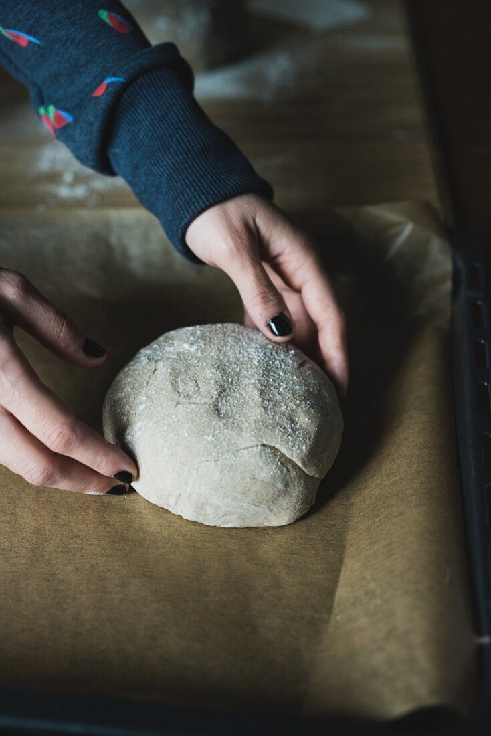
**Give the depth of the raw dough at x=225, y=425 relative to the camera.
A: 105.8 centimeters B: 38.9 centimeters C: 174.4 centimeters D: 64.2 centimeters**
D

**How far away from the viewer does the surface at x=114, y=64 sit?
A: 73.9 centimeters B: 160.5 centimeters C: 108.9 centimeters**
A

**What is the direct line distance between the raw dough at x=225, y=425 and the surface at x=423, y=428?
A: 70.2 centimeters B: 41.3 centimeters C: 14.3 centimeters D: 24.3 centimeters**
C

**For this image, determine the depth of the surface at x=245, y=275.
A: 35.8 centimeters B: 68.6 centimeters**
B

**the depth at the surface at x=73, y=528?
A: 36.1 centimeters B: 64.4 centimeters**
B

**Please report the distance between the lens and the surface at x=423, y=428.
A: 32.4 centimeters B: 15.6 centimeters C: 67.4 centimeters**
C

